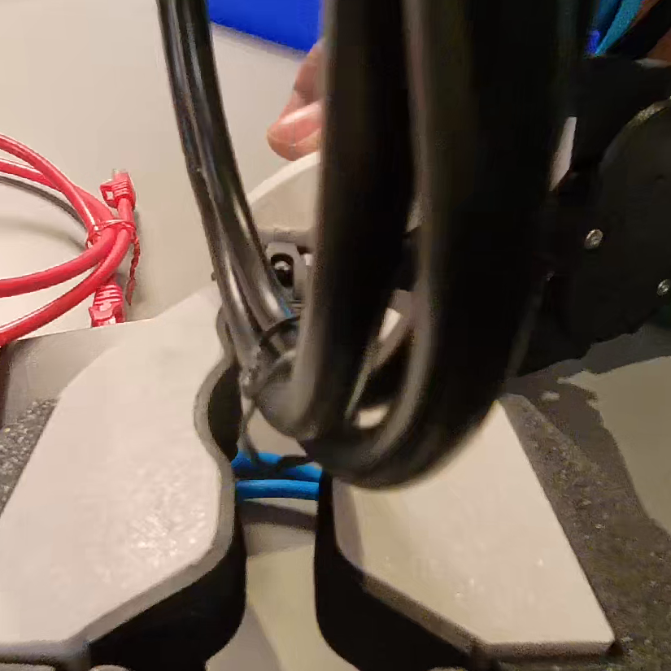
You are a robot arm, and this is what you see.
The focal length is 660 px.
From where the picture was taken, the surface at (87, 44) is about 41 centimeters away.
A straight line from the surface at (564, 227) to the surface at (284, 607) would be 14 centimeters long.
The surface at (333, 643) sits 8 centimeters from the camera.
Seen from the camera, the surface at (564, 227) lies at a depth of 19 centimeters.
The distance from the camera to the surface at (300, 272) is 15 centimeters.
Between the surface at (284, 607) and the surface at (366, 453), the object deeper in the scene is the surface at (284, 607).
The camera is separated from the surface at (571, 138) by 17 centimeters.
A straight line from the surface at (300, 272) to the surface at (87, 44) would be 35 centimeters long.
